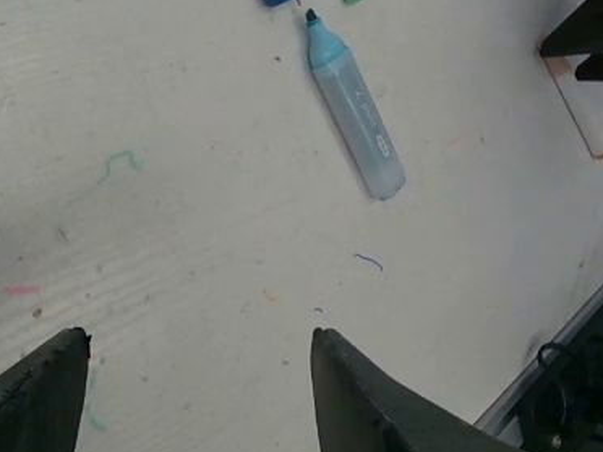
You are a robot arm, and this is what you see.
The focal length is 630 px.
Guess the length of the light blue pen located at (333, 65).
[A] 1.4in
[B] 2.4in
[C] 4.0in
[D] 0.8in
[C] 4.0in
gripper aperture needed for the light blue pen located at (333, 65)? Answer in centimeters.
2.1cm
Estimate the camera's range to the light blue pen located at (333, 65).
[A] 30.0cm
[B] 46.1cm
[A] 30.0cm
